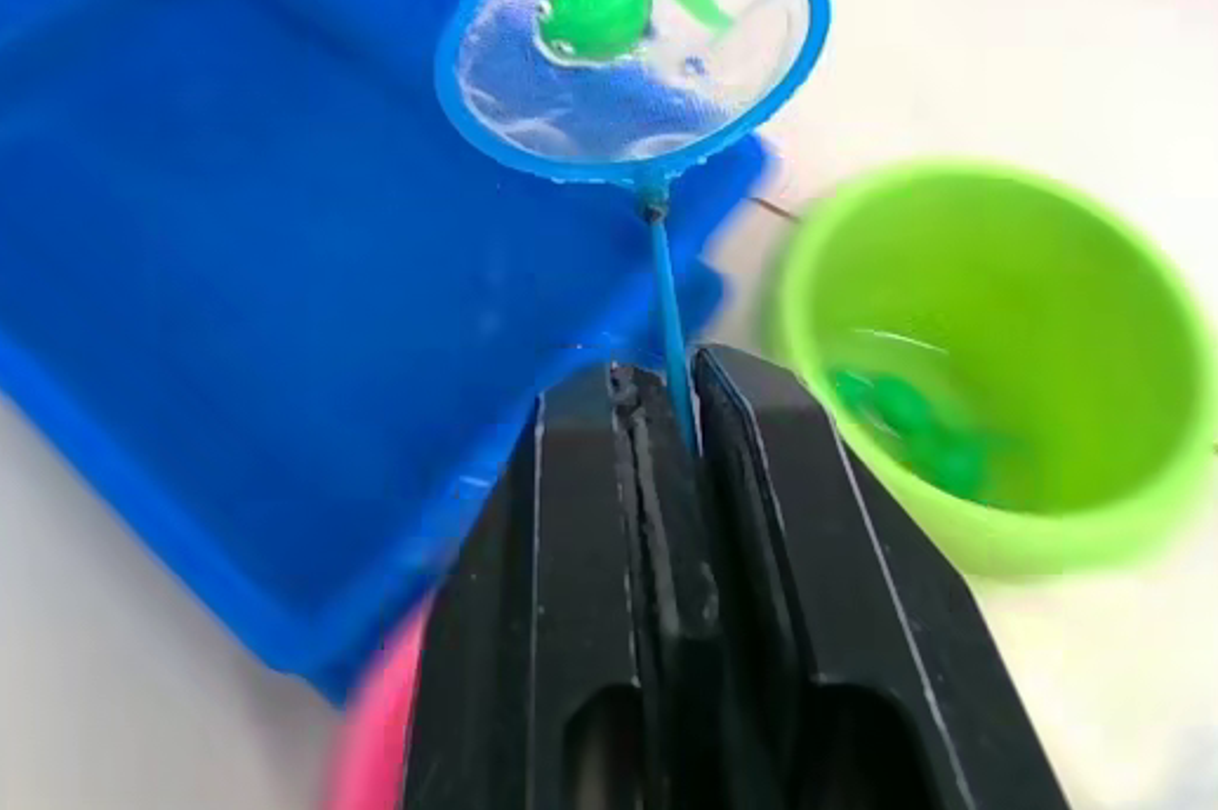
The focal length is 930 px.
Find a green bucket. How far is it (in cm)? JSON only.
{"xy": [964, 238], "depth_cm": 26.9}
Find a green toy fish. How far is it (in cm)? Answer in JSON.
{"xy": [597, 15], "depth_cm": 18.0}
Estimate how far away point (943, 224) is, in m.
0.27
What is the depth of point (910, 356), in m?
0.29
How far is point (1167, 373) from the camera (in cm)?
23.7
